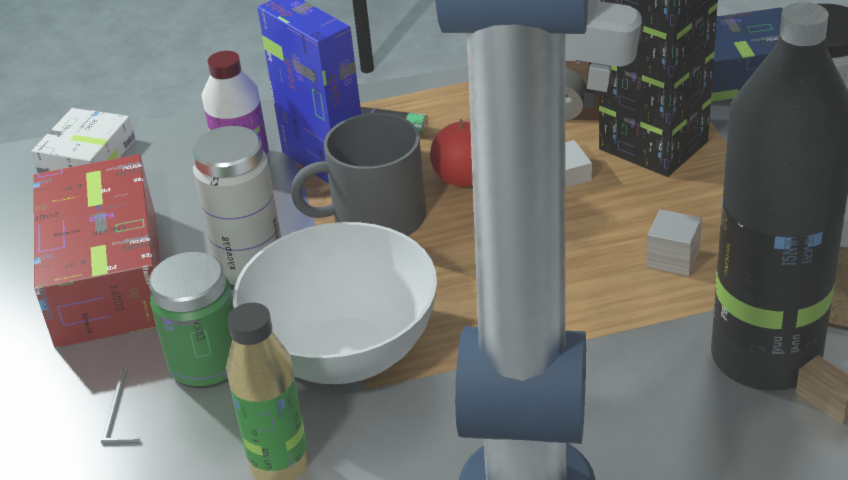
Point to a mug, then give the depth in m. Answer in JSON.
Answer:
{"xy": [373, 186], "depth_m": 1.212}

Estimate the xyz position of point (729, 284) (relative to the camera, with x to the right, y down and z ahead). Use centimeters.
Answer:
(23.0, 3.4, 103.8)

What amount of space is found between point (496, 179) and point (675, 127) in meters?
0.496

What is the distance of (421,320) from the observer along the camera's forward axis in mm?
1073

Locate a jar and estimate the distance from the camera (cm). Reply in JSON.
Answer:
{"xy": [235, 196], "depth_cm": 115.0}

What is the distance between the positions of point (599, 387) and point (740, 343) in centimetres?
11.6

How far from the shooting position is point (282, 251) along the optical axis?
3.816ft

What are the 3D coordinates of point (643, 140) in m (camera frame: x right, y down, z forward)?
(0.206, -0.093, 1.292)

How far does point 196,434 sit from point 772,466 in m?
0.443

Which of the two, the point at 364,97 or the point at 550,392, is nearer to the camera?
the point at 550,392

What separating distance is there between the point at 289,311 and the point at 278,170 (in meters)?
0.229

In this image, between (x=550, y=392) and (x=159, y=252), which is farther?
(x=159, y=252)

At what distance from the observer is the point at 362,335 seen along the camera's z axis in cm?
115.4

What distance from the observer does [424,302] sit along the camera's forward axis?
3.709 ft

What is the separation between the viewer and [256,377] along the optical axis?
3.189 feet

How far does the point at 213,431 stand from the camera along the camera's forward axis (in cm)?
108.8

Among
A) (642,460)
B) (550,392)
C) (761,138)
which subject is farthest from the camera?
(642,460)

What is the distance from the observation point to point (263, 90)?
2808 millimetres

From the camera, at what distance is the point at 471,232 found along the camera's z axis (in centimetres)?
125.6
